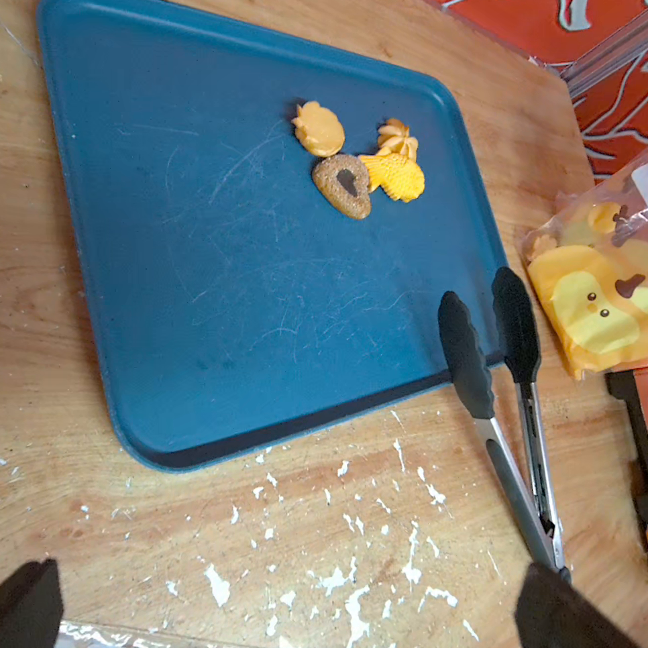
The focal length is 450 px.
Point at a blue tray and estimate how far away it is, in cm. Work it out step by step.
Pixel: (265, 304)
Endpoints: (248, 24), (323, 426)
Size in pixels = √((323 - 248)² + (426 - 24)²) = 409 px
True size ≈ 27.4 cm
Depth = focal length × true size / size in pixels = 450 × 27.4 / 409 = 30.1 cm
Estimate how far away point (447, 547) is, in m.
0.329
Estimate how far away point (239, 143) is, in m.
0.306
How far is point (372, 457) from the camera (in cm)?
31.1
